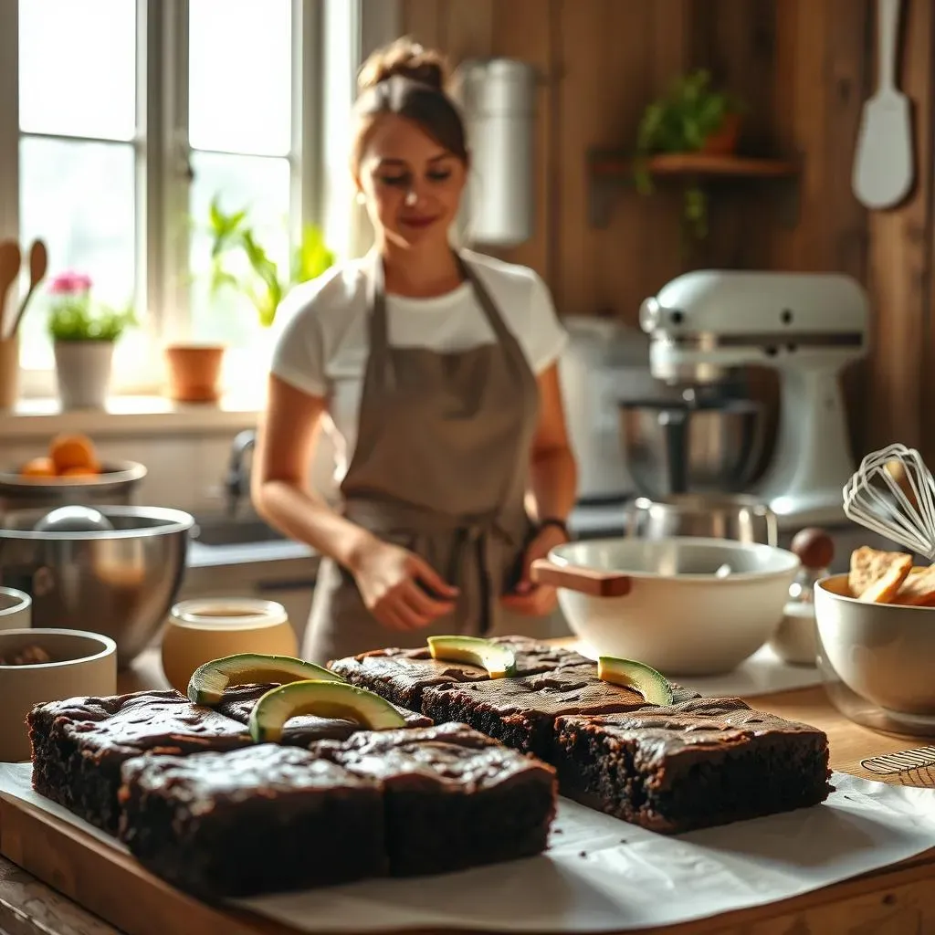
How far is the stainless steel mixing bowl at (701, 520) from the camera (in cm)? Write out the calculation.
Edge pixels: (627, 513), (777, 522)
Physical size ~ 15.7 cm
Apparent size = sqrt((777 - 627)**2 + (522 - 513)**2) = 150 px
Focal length ~ 1420 px
Depth = focal length * physical size / apparent size = 1420 * 15.7 / 150 = 148.6 cm
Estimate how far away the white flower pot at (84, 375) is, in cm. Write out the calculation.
Edge pixels: (84, 340), (84, 410)
Physical size ~ 13.6 cm
Apparent size = 410 - 340 = 70 px
Depth = focal length * physical size / apparent size = 1420 * 13.6 / 70 = 275.9 cm
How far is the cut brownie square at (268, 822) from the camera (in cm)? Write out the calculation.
Edge pixels: (119, 835), (384, 806)
Physical size ~ 14.5 cm
Apparent size = sqrt((384 - 119)**2 + (835 - 806)**2) = 267 px
Depth = focal length * physical size / apparent size = 1420 * 14.5 / 267 = 77.1 cm
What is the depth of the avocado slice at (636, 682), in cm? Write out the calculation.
Edge pixels: (597, 660), (672, 695)
Physical size ~ 6.1 cm
Apparent size = sqrt((672 - 597)**2 + (695 - 660)**2) = 83 px
Depth = focal length * physical size / apparent size = 1420 * 6.1 / 83 = 104.4 cm
